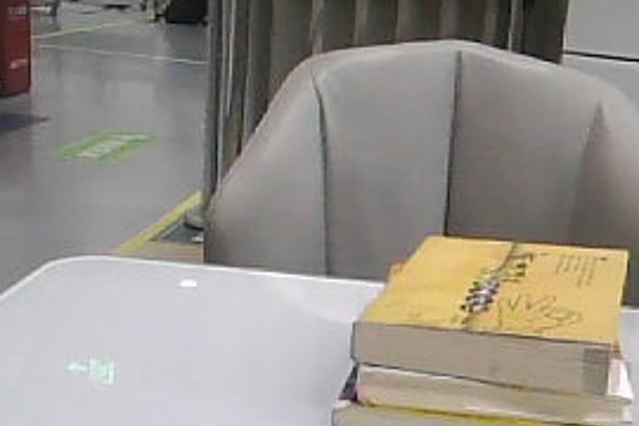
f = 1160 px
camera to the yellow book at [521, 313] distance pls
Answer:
~0.675 metres
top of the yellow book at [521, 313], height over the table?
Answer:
~0.071 metres
